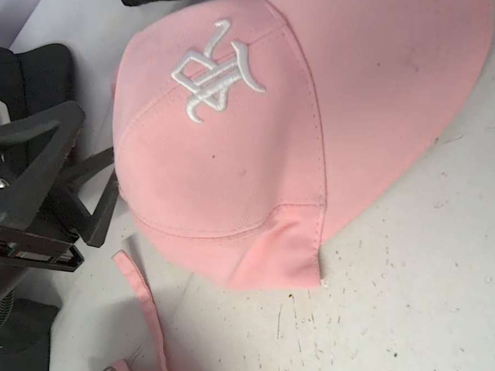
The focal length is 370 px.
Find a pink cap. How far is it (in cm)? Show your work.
Pixel: (292, 89)
Endpoints: (214, 1), (413, 161)
Size in pixels = sqrt((413 - 214)**2 + (161 - 1)**2) = 255 px
Real size ~ 12.1 cm
Depth = focal length * real size / size in pixels = 370 * 12.1 / 255 = 17.6 cm
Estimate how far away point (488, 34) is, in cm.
16.5
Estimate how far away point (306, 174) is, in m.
0.188
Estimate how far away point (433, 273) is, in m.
0.195
